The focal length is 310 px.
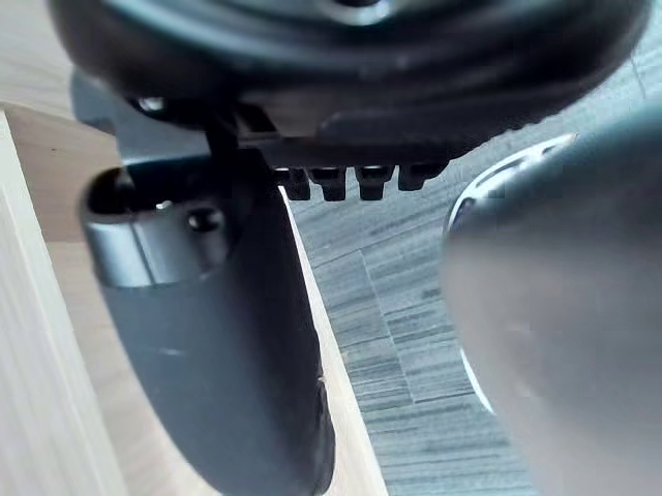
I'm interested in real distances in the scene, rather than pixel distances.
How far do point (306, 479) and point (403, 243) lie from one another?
1.841 feet

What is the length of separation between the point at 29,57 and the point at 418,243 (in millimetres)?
558

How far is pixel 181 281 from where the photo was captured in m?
0.05

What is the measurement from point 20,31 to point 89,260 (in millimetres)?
215

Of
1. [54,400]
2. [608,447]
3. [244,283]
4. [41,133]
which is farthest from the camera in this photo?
[41,133]

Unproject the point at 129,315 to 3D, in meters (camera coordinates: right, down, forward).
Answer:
(-0.033, 0.010, 0.050)

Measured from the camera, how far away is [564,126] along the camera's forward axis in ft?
1.68

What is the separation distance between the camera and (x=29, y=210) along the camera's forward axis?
0.26 metres

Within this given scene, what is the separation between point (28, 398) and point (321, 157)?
1.174 feet

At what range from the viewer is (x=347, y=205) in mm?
649

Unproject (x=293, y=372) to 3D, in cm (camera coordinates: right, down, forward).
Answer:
(-0.9, 2.5, 6.4)

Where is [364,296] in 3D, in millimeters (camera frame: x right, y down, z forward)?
(57, 93, 650)

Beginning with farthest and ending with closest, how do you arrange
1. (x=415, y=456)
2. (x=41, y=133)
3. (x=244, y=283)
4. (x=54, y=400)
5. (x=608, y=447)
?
(x=415, y=456), (x=41, y=133), (x=54, y=400), (x=608, y=447), (x=244, y=283)

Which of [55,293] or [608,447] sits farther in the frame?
[55,293]

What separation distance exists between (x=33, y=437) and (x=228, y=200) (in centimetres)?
37.0

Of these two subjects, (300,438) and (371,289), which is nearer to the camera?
(300,438)

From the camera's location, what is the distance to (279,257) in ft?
0.20

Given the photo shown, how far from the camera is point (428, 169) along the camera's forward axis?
0.10 m

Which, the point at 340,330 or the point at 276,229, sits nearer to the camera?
the point at 276,229

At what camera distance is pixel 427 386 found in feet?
2.03

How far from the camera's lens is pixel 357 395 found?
67.2cm

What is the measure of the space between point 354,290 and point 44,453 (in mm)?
498

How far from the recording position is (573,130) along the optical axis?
506 millimetres
